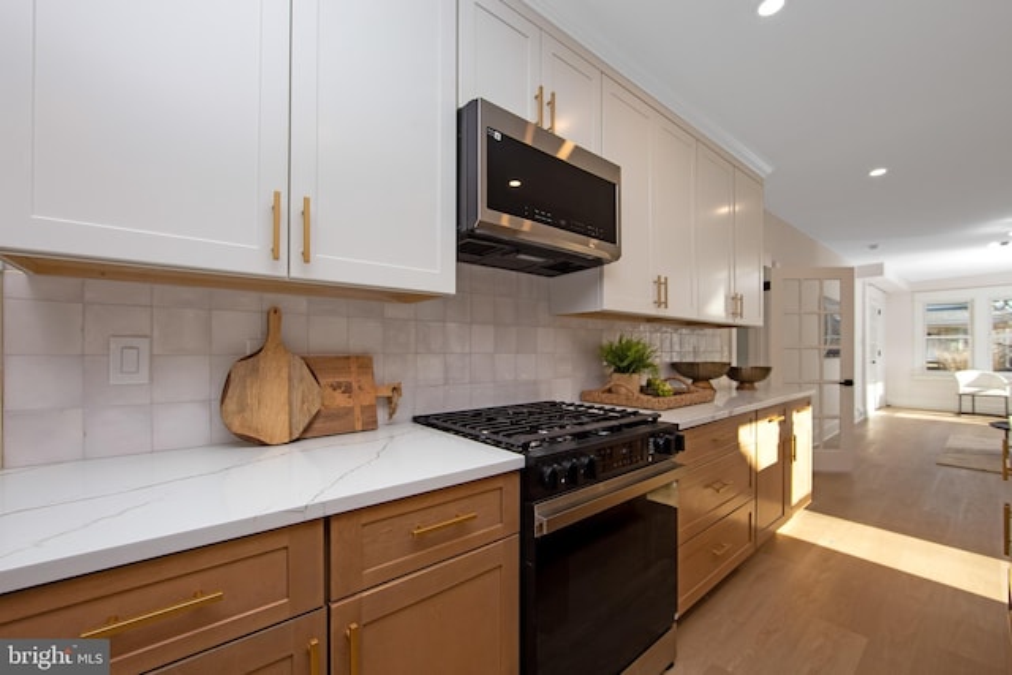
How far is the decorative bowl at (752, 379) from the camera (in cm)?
302.7
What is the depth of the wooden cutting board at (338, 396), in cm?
142.7
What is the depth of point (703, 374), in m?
2.596
